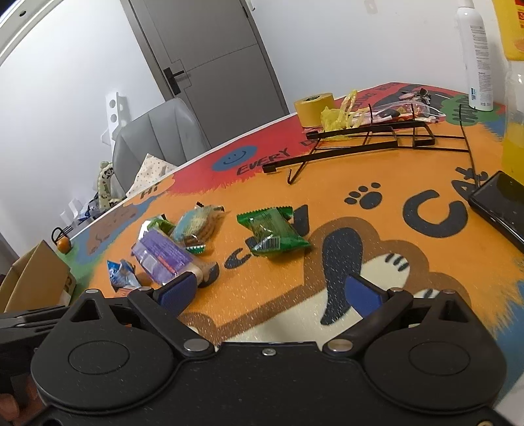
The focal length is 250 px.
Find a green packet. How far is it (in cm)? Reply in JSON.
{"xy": [270, 226], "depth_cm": 21.2}
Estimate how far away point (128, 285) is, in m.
0.24
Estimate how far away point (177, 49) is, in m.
1.46
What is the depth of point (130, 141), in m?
0.98
